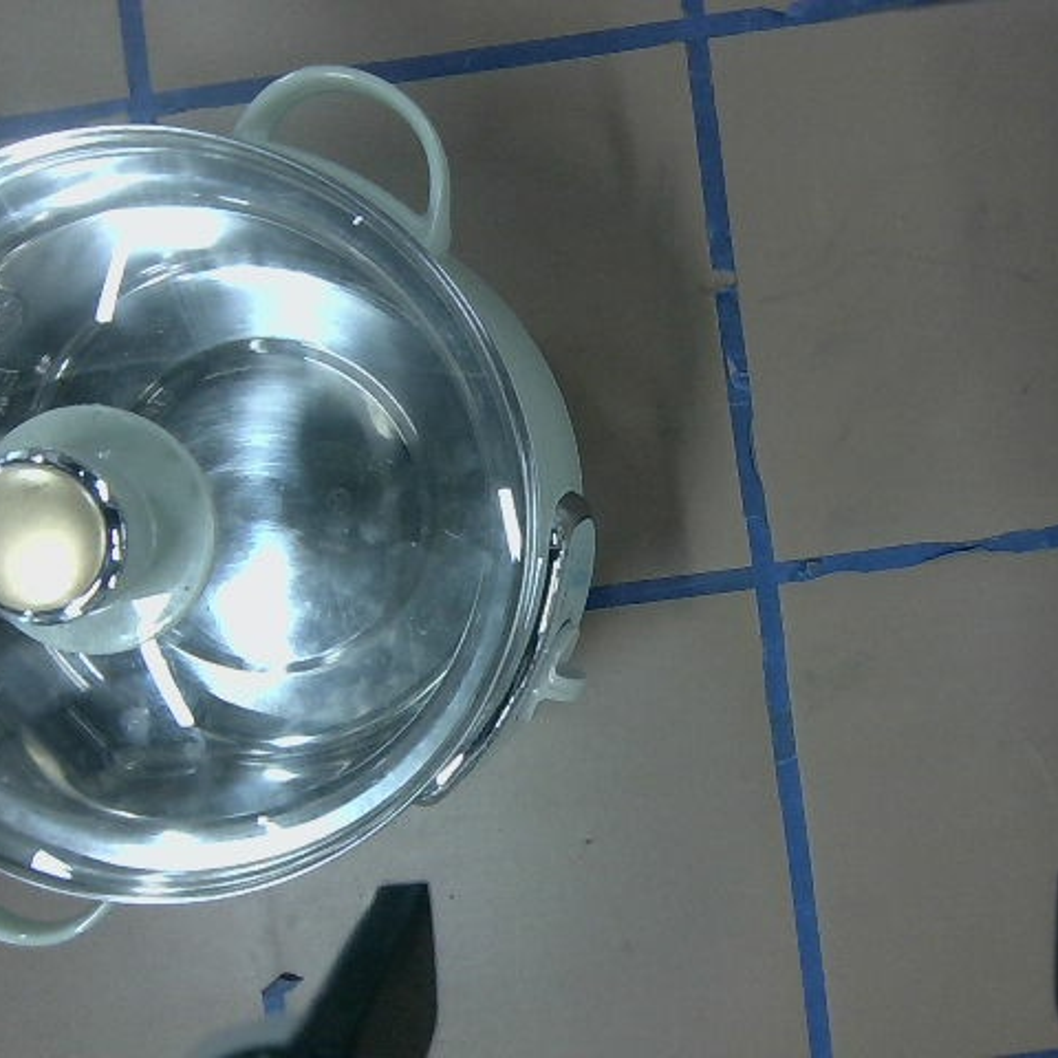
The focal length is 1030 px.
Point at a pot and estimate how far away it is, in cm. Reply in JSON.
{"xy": [276, 530], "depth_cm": 35.0}
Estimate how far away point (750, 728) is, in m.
0.46
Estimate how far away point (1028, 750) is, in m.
0.46
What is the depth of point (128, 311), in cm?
36.4
